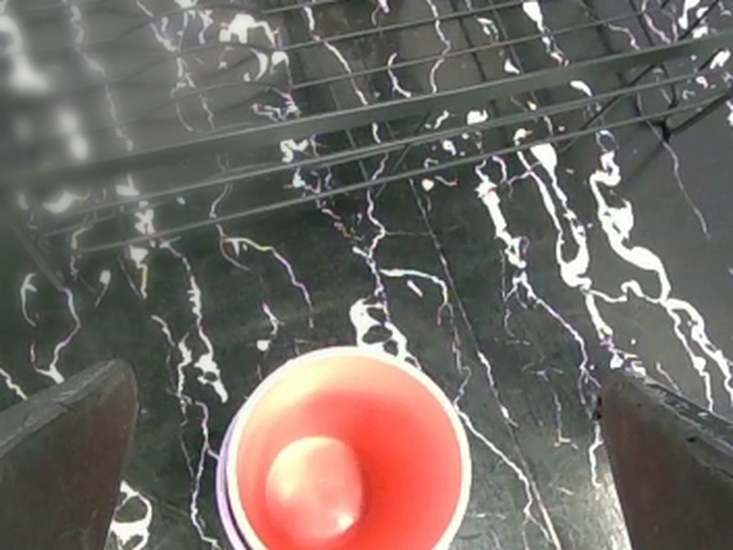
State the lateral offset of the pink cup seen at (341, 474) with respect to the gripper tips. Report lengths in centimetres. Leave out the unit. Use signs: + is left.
1.6
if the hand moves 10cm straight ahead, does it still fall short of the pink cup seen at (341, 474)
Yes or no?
No.
